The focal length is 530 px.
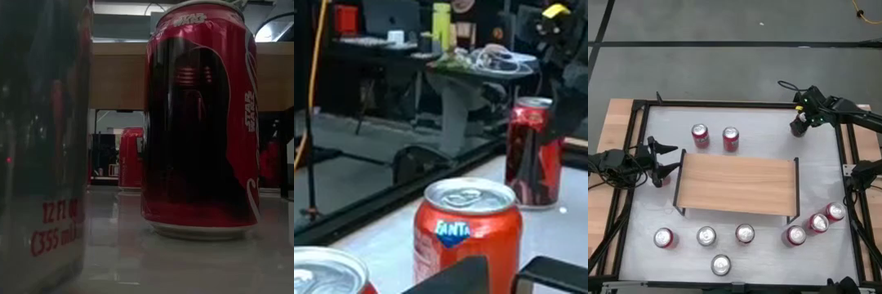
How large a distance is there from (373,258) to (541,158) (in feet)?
0.712

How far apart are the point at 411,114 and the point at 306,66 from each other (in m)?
1.414

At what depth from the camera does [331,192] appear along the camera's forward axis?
2958 millimetres

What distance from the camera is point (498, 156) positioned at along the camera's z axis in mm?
799

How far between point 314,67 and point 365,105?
1679 millimetres

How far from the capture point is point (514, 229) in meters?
0.307

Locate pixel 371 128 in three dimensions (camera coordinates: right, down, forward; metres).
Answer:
(-0.461, -0.123, 4.108)

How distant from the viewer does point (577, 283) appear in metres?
0.117

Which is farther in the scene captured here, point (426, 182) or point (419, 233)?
point (426, 182)

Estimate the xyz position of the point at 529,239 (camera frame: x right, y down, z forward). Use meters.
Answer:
(0.091, 0.095, 0.543)

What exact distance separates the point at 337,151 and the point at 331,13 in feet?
3.161

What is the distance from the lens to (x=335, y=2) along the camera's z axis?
2.863 m

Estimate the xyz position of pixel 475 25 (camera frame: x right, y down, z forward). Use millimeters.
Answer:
(180, -595, 2706)

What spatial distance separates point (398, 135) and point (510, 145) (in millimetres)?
3398

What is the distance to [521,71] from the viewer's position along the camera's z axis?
233.5cm

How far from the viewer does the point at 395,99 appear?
4.199 m

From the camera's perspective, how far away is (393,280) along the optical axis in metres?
0.455

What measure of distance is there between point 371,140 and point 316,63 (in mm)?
1336

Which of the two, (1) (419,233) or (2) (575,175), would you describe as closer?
(1) (419,233)

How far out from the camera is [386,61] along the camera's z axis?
2.580m
